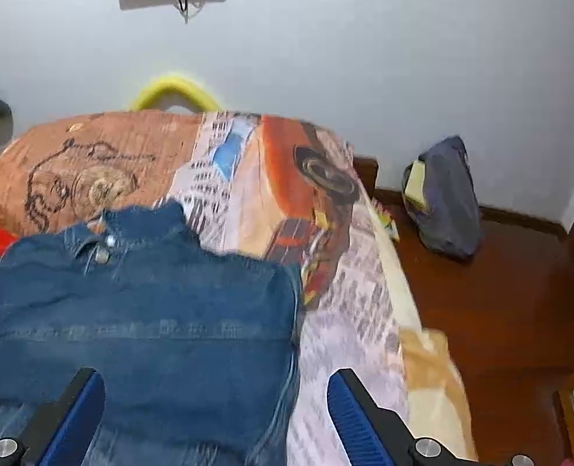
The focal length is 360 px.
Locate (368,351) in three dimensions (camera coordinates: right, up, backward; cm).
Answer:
(9.3, -12.6, -37.6)

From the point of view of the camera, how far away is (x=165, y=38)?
1.221 metres

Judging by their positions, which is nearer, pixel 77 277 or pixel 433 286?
pixel 77 277

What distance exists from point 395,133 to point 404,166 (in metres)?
0.165

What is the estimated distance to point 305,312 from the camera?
1.371 ft

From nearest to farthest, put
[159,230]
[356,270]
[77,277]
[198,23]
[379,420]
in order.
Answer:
[379,420] < [77,277] < [159,230] < [356,270] < [198,23]

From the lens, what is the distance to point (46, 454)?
5.5 cm

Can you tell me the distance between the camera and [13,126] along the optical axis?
1.370m

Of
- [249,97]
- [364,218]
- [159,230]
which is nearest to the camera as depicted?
[159,230]

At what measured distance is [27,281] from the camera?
36.4 centimetres

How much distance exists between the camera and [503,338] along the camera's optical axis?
43.06 inches

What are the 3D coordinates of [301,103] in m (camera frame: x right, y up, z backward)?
(0.076, 0.529, -1.407)

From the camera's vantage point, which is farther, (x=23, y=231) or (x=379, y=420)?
(x=23, y=231)

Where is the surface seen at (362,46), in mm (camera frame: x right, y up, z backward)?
(322, 727, -1253)

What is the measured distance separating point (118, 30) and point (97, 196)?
1.007 metres

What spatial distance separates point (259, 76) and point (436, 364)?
125.8cm

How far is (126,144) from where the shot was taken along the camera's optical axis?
679 mm

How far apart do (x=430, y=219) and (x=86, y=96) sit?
5.064 feet

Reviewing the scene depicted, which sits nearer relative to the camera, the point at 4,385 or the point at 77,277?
the point at 4,385

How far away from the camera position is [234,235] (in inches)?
21.44

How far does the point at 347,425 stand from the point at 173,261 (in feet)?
1.174

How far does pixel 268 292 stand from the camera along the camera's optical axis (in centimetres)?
36.9

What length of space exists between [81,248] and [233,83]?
1135mm
